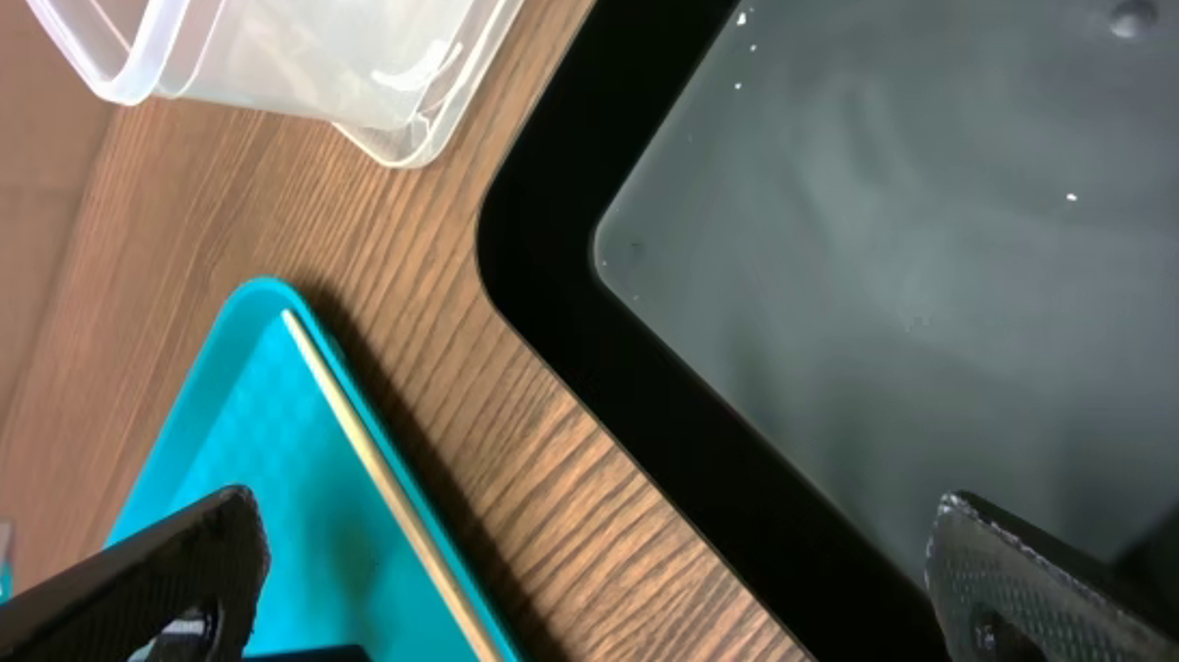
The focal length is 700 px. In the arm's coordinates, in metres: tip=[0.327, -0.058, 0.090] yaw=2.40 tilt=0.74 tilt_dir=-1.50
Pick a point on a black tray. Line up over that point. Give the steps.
Black tray: pixel (841, 598)
Spot straight below the gripper: (812, 426)
Offset right in the image ≈ 0.012 m
Offset up in the image ≈ -0.035 m
Image right, in the arm's axes = (cos(yaw), sin(yaw)) = (cos(2.40), sin(2.40)) = (-0.737, 0.675)
Image up, in the arm's axes = (-sin(yaw), cos(yaw)) = (-0.675, -0.737)
Move = offset right × image right + offset up × image up = 0.012 × (-0.737, 0.675) + (-0.035) × (-0.675, -0.737) = (0.015, 0.034) m
Goal = tip + move = (0.327, -0.058) + (0.015, 0.034) = (0.342, -0.024) m
Length of the move = √(0.015² + 0.034²) = 0.037 m
Lined up before the move (within 0.02 m)? 0.037 ≥ 0.02, so no
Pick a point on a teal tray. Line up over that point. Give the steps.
Teal tray: pixel (251, 434)
Spot straight below the gripper: (812, 426)
Offset right in the image ≈ -0.261 m
Offset up in the image ≈ -0.029 m
Image right, in the arm's axes = (cos(yaw), sin(yaw)) = (cos(2.40), sin(2.40)) = (-0.737, 0.675)
Image up, in the arm's axes = (-sin(yaw), cos(yaw)) = (-0.675, -0.737)
Move = offset right × image right + offset up × image up = -0.261 × (-0.737, 0.675) + (-0.029) × (-0.675, -0.737) = (0.212, -0.155) m
Goal = tip + move = (0.327, -0.058) + (0.212, -0.155) = (0.539, -0.213) m
Length of the move = √(0.212² + (-0.155)²) = 0.263 m
Lined up before the move (within 0.02 m)? 0.263 ≥ 0.02, so no
